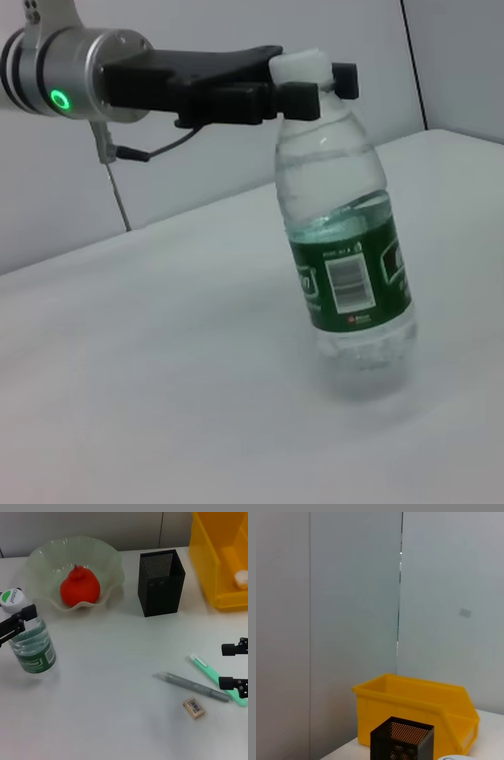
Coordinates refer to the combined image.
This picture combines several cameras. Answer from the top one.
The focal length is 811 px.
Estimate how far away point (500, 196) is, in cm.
78.0
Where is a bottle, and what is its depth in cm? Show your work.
Position in the image: (347, 261)
Endpoints: (287, 234), (392, 212)
Span in the image = sqrt((392 - 287)^2 + (234 - 212)^2) = 107 px
True span: about 6.0 cm
Depth = focal length * true span / span in the image = 811 * 6.0 / 107 = 45.5 cm
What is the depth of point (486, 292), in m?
0.605
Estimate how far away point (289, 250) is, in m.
0.769
